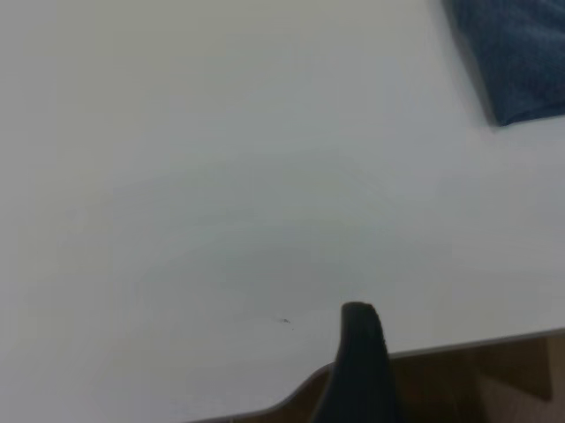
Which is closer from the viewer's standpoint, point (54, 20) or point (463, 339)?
point (463, 339)

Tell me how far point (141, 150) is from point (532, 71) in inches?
13.08

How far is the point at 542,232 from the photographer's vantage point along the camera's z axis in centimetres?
40.8

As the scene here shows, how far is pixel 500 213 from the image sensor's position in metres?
0.42

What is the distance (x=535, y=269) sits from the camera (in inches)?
15.37

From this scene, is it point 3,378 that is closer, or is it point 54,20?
point 3,378

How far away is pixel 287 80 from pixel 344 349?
424 mm

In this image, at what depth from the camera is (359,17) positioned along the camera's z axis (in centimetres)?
54.3

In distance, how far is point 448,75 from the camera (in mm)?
496

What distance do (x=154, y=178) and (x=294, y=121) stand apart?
0.13 meters

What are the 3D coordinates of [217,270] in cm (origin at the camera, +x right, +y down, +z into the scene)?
(-5.2, 3.9, 39.4)

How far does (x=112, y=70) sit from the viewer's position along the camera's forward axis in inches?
20.15

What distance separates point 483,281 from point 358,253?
8.9 cm

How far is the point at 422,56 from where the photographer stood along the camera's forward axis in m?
0.51

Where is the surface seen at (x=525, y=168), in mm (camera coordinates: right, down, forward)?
(191, -40, 439)

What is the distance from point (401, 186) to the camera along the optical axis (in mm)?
434
